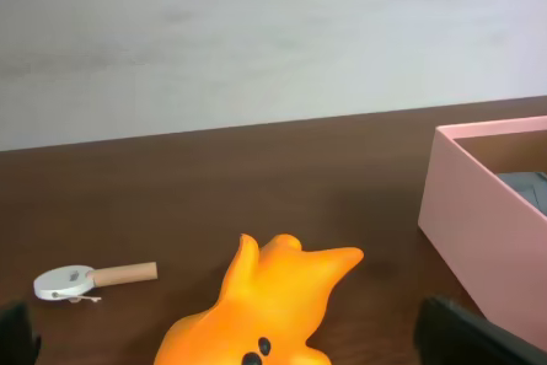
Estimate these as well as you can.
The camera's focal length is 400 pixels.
Input: Which appears later when sweeping across the photo from left to right, the orange toy or the tan wooden handle?
Output: the orange toy
Input: If you counted objects on each side of the photo's vertical midline, which side's count, right or left, would leave out the tan wooden handle?
Output: right
Input: First claim: the orange toy is nearer the camera than the tan wooden handle. Second claim: the tan wooden handle is nearer the camera than the orange toy. Which is false, the second claim or the first claim?
Output: the second claim
Input: Pulled directly away from the camera, would the tan wooden handle lead the way ahead of the orange toy?
Output: yes
